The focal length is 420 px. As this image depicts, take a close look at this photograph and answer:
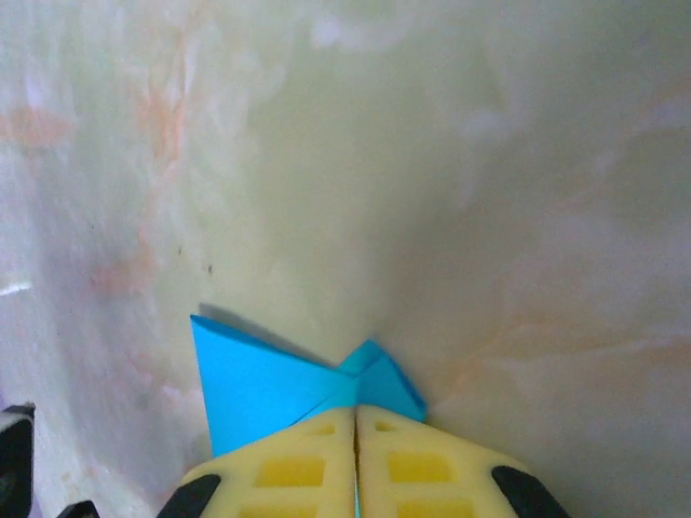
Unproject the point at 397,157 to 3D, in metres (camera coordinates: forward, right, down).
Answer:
(0.074, 0.009, -0.018)

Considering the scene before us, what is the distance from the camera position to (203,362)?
0.442ft

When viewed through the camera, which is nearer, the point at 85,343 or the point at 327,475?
the point at 327,475

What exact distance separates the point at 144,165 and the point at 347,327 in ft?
0.300

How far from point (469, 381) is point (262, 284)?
2.23 inches

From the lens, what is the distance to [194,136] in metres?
0.113

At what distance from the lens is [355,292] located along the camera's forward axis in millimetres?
88

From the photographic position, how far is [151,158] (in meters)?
0.131

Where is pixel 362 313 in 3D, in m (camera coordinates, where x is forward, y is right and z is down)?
(0.088, 0.003, 0.011)

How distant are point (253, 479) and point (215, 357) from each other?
0.232ft

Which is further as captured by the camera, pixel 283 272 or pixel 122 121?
pixel 122 121

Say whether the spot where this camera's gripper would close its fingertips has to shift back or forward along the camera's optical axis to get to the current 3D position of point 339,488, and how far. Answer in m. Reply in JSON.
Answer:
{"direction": "back", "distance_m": 0.033}

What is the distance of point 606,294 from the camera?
57mm

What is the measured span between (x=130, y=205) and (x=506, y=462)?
142mm

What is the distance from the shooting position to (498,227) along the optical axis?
0.065m

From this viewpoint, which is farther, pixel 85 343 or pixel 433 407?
pixel 85 343

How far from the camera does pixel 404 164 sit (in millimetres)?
73

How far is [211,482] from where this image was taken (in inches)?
2.43

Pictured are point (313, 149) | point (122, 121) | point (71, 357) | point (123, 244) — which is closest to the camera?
point (313, 149)

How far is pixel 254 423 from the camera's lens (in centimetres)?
12.5

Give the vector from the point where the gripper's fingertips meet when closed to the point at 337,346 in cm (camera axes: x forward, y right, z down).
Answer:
(0.2, -0.4, -1.7)

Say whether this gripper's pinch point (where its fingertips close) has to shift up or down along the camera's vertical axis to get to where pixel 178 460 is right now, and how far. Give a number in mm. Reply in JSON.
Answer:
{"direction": "down", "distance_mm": 49}

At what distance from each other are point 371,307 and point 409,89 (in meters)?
0.042

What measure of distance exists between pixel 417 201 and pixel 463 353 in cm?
2.8

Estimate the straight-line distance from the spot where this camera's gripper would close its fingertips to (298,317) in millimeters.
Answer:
28

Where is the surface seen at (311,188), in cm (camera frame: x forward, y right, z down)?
(8.9, -0.8, -1.5)

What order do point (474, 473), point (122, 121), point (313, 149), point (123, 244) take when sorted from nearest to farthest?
point (474, 473)
point (313, 149)
point (122, 121)
point (123, 244)
